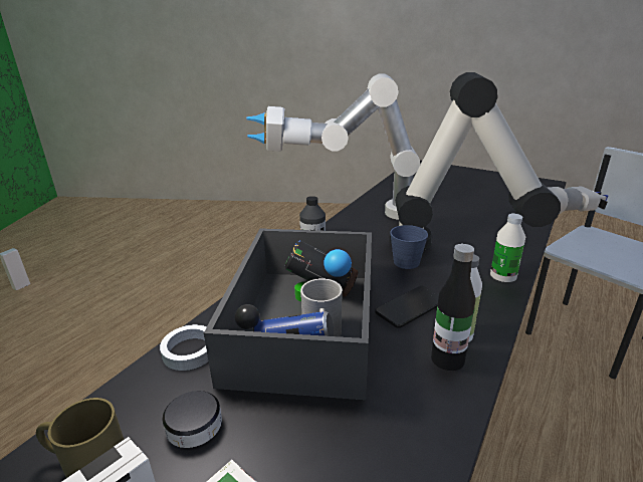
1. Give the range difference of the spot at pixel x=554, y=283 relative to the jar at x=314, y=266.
The depth gap between the jar at x=314, y=266 and the farther spot at pixel x=554, y=283 is 162.2 cm.
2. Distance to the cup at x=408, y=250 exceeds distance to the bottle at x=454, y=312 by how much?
Along the viewing axis, the cup at x=408, y=250 lies beyond the bottle at x=454, y=312 by 33.1 cm.
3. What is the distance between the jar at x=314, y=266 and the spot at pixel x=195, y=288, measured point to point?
The distance separating the jar at x=314, y=266 and the spot at pixel x=195, y=288 is roughly 180.0 cm.
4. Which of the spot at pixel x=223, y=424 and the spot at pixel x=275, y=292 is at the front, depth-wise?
Between the spot at pixel x=223, y=424 and the spot at pixel x=275, y=292, the one more in the foreground is the spot at pixel x=223, y=424.
